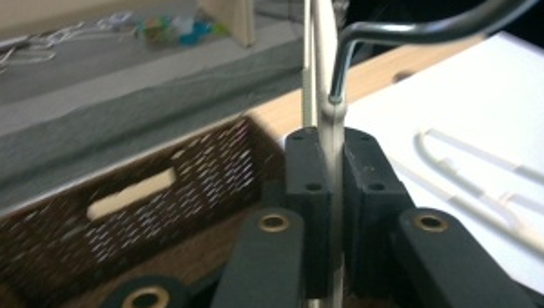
- nearest to cam (the spot at pixel (113, 91)|the spot at pixel (247, 174)): spot at pixel (247, 174)
- distance from the spot at pixel (388, 194) to the spot at pixel (490, 185) (centimetres): 49
- the spot at pixel (490, 185) observed depth (centimetres): 49
- the spot at pixel (49, 198) distance from lens (centimetres): 33
